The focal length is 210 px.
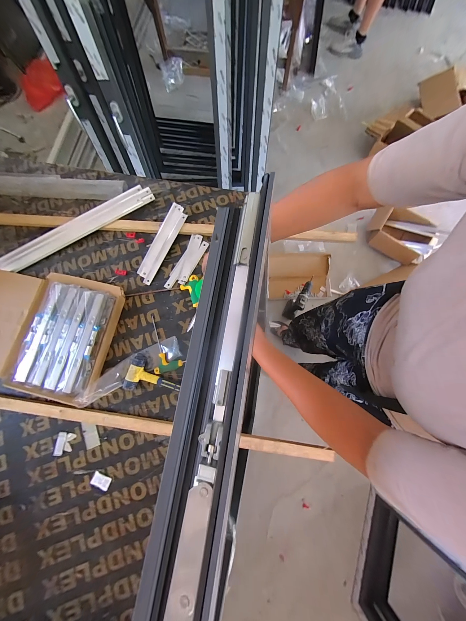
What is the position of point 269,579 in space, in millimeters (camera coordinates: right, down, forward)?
(202, 1486, 1150)

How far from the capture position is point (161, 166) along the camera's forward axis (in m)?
1.587

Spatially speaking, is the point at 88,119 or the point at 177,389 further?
the point at 88,119

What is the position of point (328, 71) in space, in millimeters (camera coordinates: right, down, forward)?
(859, -2143, 1865)

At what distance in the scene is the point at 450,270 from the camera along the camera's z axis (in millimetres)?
209

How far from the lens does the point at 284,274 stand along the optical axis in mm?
1443

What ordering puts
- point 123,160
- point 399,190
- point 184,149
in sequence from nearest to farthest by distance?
point 399,190, point 123,160, point 184,149

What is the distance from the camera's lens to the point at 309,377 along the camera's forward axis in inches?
14.03

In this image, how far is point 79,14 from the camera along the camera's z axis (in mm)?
704

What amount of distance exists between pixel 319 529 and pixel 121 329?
5.332 ft

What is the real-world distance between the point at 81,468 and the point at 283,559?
133.1 cm

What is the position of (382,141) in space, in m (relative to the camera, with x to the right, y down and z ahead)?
(1.088, -1.230, 1.514)

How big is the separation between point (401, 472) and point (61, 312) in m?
0.685

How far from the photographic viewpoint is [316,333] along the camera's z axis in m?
0.745

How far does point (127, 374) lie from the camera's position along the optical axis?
483mm

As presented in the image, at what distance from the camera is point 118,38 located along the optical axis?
1014 millimetres

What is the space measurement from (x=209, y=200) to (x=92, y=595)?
3.143 ft

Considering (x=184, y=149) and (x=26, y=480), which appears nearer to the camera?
(x=26, y=480)

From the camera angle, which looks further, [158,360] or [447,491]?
[158,360]

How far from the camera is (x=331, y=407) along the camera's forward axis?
1.048ft

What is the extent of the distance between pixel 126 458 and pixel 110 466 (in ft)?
0.127

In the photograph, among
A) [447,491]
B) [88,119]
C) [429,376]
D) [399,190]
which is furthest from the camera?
[88,119]

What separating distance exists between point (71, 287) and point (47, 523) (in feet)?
1.725
